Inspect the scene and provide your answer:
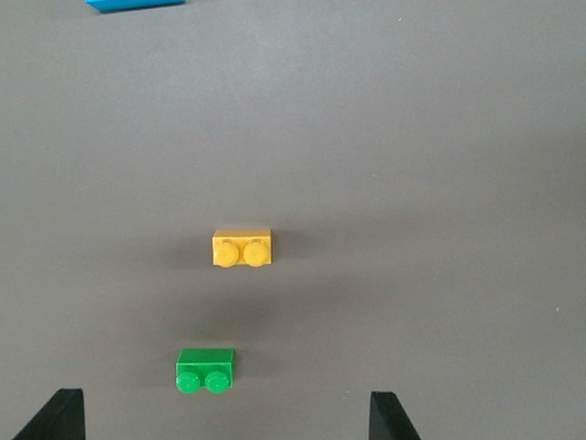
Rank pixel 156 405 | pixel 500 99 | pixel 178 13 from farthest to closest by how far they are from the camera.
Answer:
pixel 156 405 > pixel 500 99 > pixel 178 13

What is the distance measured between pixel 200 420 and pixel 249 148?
338 mm

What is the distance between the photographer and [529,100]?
542mm

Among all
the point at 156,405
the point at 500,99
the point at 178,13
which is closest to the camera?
the point at 178,13

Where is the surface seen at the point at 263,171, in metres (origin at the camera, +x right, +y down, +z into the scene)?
(-0.034, -0.053, 0.535)

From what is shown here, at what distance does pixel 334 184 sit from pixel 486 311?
0.239 m

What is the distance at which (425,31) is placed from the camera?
1.705 feet

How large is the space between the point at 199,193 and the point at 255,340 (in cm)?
18.7

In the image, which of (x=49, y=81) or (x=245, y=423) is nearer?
(x=49, y=81)

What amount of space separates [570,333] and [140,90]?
0.573 metres

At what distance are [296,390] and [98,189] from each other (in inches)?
13.13

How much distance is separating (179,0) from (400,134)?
273 mm

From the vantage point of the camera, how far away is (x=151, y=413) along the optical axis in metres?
0.582

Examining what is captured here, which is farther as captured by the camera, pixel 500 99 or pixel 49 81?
pixel 500 99

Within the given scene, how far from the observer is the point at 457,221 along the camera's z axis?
563 mm

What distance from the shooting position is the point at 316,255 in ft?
1.830

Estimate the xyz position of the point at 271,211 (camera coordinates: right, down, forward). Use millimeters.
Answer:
(-25, -9, 544)

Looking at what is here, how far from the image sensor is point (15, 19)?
485mm

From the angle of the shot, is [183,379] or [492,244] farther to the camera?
[492,244]

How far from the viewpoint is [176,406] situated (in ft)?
1.911

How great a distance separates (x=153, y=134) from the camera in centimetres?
51.8

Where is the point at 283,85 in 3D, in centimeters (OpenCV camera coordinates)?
(-1.1, -14.4, 51.9)

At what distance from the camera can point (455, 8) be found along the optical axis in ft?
1.698
